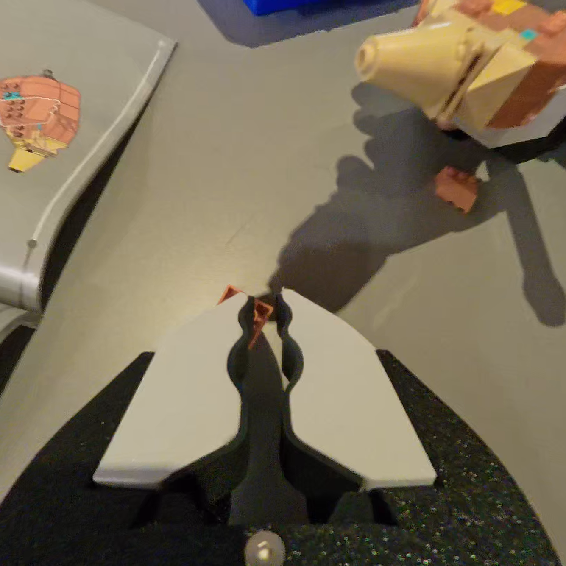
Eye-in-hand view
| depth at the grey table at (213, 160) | 199 mm |
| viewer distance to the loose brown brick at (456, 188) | 239 mm |
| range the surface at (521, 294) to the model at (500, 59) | 194 mm |
